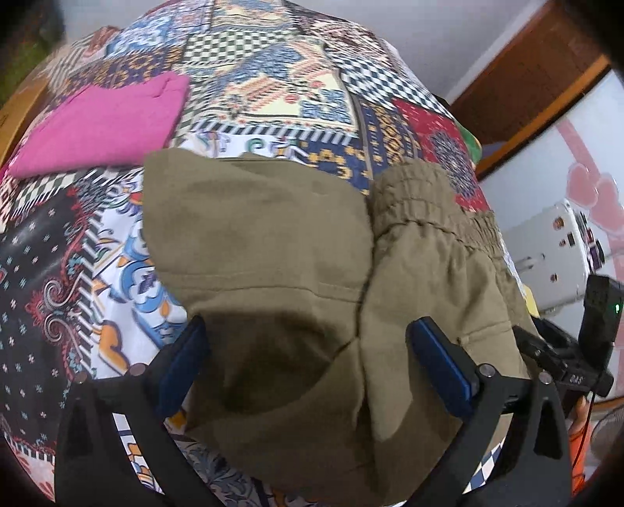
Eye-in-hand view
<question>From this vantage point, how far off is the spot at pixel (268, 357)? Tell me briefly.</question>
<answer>The spot at pixel (268, 357) sits 10.5 cm from the camera.</answer>
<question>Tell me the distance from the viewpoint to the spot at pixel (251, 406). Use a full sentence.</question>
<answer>From the lens, the spot at pixel (251, 406) is about 9.7 cm away.</answer>
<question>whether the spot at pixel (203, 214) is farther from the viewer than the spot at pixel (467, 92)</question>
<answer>no</answer>
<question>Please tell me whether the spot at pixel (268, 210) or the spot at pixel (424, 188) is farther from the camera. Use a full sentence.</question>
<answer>In this photo, of the spot at pixel (268, 210) and the spot at pixel (424, 188), the more distant one is the spot at pixel (424, 188).</answer>
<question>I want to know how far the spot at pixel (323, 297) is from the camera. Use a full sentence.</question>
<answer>The range from the camera to the spot at pixel (323, 297) is 11.6 cm.</answer>
